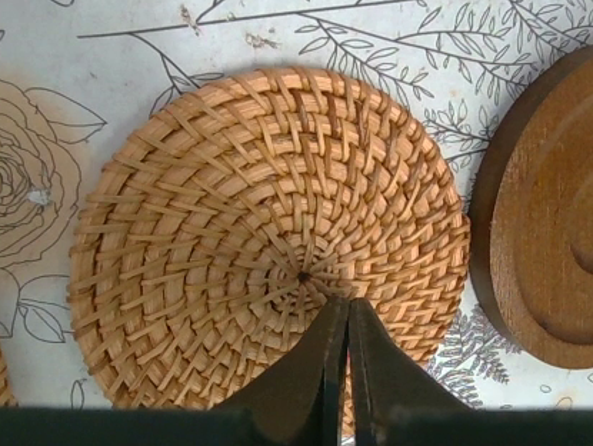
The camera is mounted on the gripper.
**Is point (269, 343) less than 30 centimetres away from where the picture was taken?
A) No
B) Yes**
B)

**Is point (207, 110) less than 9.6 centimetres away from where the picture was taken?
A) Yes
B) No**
B)

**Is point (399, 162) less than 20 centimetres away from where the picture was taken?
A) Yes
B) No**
A)

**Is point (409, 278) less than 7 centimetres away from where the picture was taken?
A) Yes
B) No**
B)

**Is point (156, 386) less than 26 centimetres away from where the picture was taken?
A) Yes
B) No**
A)

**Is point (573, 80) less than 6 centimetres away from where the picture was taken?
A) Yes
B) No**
B)

